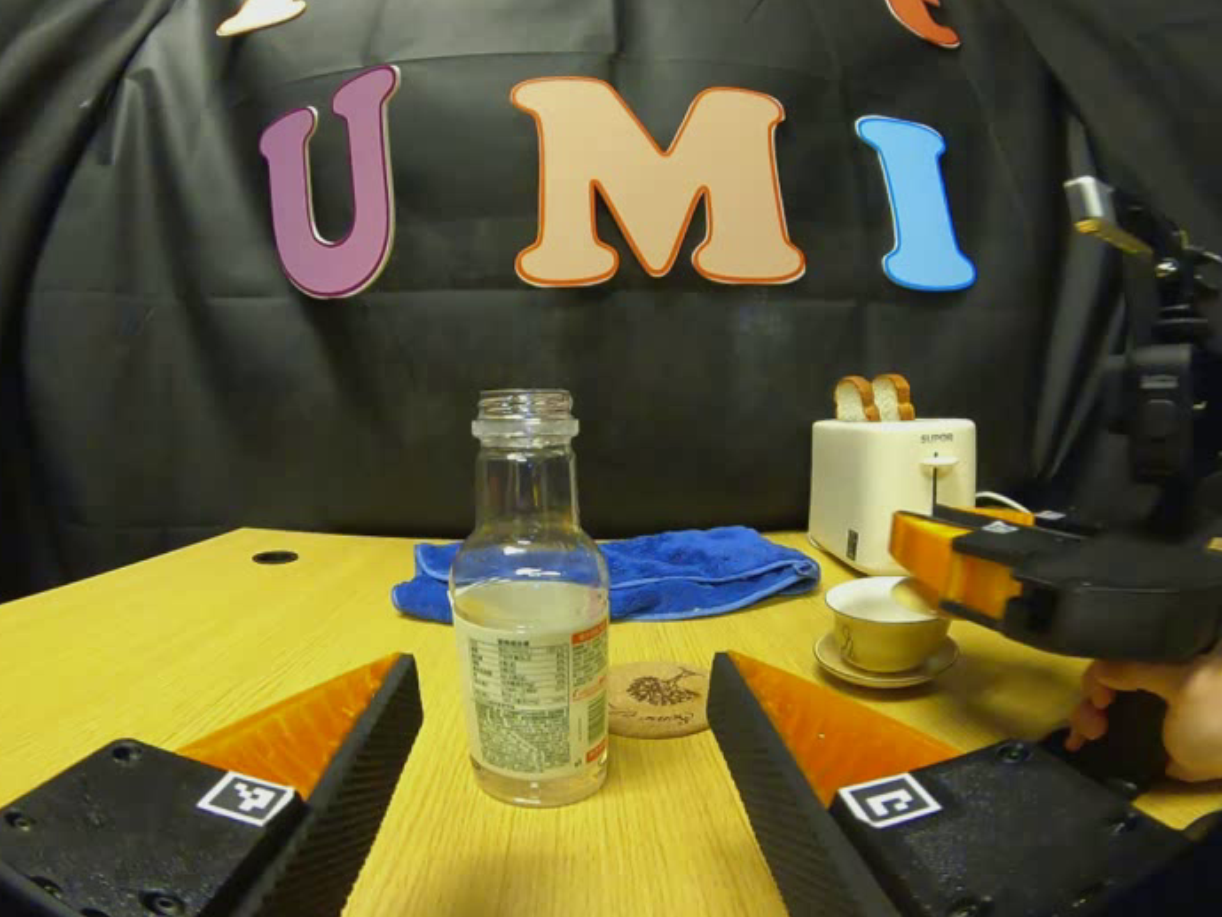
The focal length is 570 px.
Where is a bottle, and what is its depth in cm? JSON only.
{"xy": [525, 568], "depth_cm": 18.0}
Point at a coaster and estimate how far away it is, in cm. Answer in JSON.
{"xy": [660, 692], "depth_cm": 28.6}
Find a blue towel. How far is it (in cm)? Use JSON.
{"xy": [683, 572], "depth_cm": 45.5}
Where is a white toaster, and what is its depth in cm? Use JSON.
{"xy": [896, 465], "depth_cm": 42.2}
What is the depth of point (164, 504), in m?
0.61
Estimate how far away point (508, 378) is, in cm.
61.7
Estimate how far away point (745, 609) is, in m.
0.42
